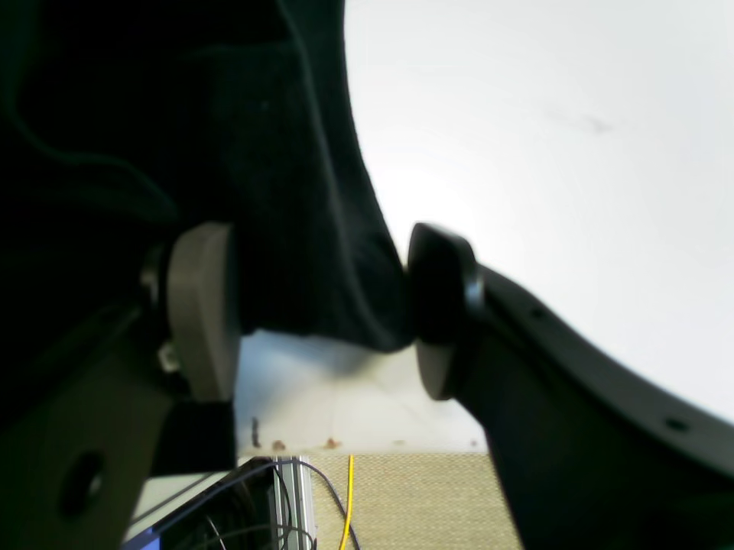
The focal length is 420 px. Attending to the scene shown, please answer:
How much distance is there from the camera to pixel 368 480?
835mm

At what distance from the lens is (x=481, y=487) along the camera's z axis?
82.4cm

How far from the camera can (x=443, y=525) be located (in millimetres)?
821

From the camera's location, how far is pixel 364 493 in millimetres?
833

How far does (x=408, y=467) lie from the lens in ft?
2.739

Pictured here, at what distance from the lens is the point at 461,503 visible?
823 millimetres
